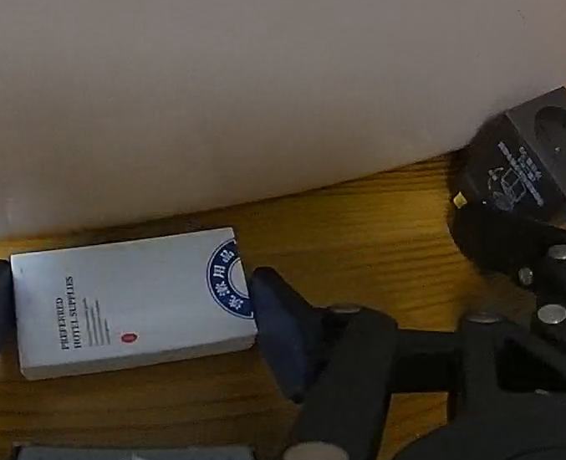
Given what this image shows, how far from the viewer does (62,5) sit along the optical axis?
83mm

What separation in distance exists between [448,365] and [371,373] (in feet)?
0.067

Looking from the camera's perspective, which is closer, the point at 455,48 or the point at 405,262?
the point at 455,48

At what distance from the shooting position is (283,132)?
5.69 inches

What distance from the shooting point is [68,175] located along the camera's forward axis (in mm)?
131

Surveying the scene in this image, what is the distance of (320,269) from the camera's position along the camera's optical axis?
181mm

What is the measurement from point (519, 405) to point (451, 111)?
0.354 feet

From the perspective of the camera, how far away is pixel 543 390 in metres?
0.091

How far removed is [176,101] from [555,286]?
0.326ft

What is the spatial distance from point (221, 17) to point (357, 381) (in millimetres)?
61

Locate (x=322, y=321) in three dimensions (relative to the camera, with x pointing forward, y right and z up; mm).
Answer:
(113, 7, -17)

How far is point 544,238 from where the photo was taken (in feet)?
0.515

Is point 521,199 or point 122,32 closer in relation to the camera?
point 122,32

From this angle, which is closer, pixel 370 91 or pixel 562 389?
pixel 562 389

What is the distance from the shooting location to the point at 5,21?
0.082 meters

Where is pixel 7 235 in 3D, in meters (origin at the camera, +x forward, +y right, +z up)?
(0.151, -0.071, -0.003)

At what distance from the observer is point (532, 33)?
14.5 centimetres

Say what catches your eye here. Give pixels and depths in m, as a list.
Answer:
- tub [117, 49]: 0.097 m
- white box [133, 312]: 0.141 m
- cube [531, 162]: 0.168 m
